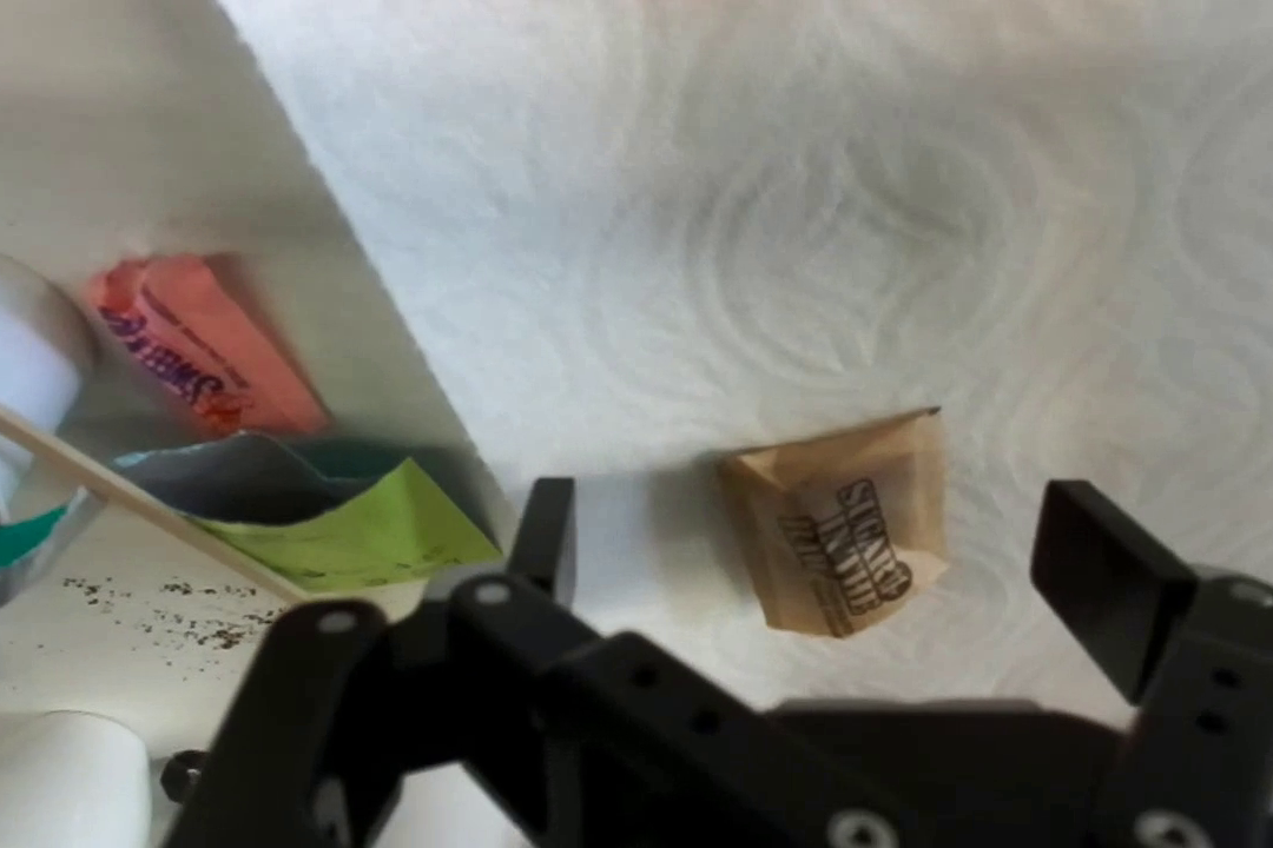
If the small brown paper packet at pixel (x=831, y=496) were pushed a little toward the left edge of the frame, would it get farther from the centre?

no

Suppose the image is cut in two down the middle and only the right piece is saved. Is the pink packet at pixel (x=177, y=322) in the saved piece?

no

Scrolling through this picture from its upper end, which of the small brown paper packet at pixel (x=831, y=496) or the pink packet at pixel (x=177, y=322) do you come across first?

the pink packet

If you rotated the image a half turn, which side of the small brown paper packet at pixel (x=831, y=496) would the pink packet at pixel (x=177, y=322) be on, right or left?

right

